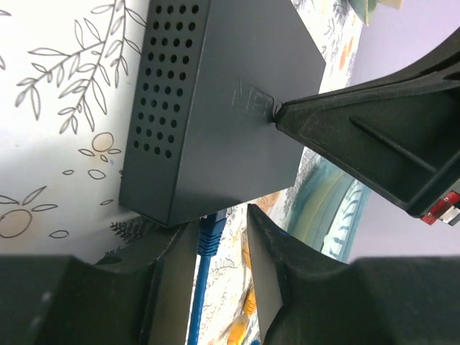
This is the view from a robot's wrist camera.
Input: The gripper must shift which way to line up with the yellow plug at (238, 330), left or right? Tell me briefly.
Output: For the yellow plug at (238, 330), it's right.
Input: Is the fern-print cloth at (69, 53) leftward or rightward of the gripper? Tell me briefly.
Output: The fern-print cloth at (69, 53)? left.
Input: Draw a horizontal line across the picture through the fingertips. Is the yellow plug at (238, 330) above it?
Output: No.
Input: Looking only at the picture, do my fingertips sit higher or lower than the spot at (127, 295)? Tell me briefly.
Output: In the picture, the fingertips appear higher than the spot at (127, 295).
